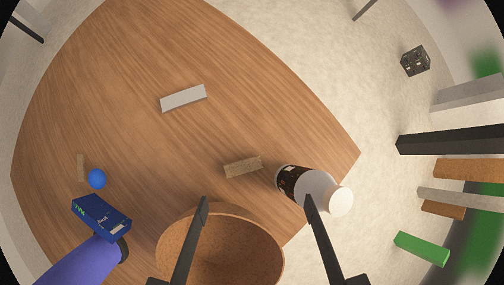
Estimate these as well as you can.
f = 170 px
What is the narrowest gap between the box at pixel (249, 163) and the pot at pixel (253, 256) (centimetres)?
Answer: 4
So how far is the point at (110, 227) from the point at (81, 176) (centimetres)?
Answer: 14
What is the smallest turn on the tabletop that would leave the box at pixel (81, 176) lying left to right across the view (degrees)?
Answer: 88
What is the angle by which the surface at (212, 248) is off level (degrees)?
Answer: 0
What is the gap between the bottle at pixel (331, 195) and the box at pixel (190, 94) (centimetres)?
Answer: 17
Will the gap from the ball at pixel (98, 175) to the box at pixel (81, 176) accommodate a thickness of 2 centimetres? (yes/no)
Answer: yes
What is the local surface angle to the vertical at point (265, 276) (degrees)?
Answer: 6
